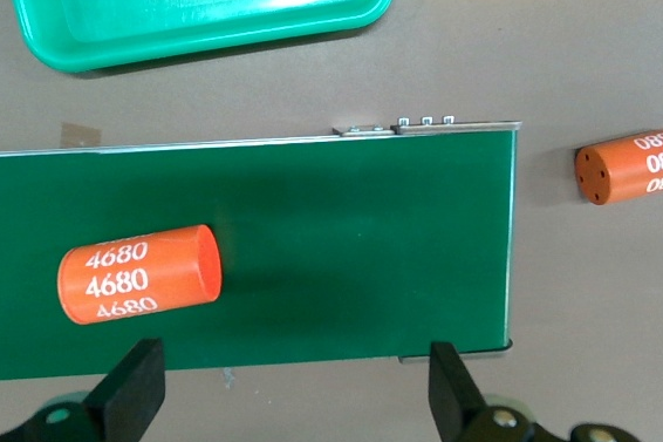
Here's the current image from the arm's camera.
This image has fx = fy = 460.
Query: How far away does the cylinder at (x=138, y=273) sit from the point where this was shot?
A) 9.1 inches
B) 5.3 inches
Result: A
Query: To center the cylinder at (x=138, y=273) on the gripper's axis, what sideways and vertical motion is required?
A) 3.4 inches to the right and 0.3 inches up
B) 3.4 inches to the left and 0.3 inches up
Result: B
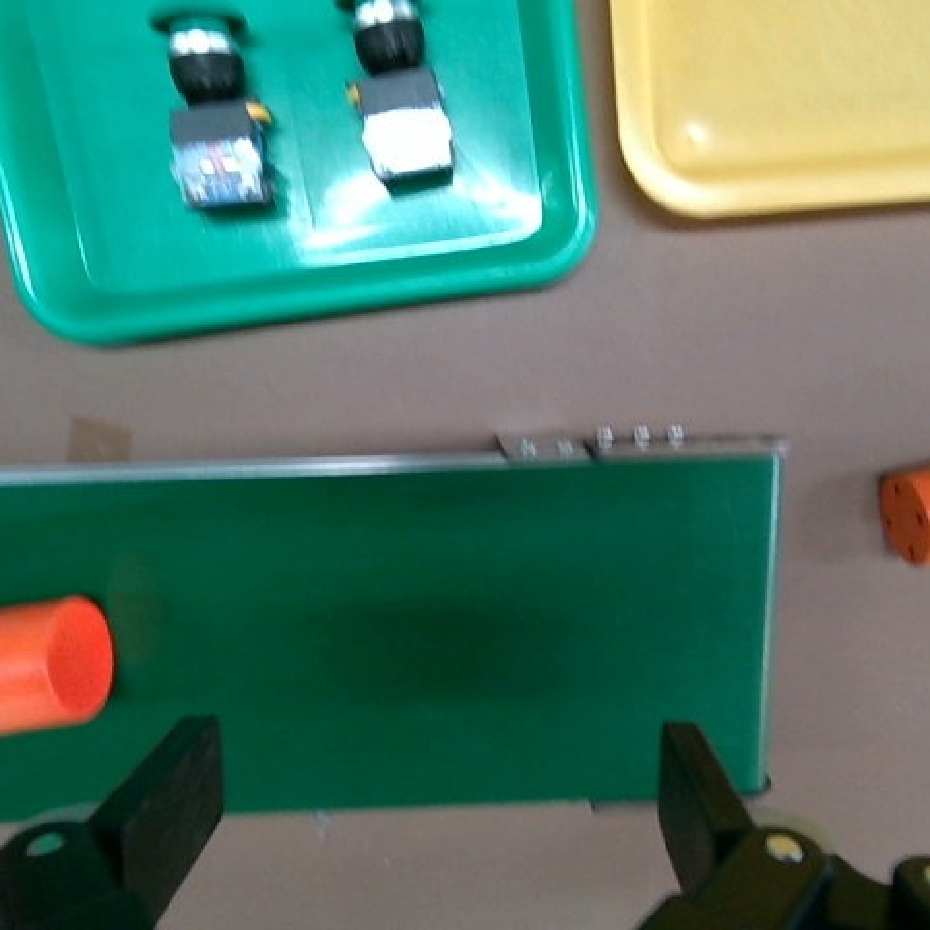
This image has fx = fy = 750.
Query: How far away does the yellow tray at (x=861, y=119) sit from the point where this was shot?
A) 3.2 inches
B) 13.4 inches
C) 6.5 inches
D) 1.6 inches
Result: B
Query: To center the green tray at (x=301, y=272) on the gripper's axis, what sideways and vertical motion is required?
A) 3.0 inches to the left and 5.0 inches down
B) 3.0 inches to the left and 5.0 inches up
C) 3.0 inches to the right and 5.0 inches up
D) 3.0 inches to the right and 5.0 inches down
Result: B
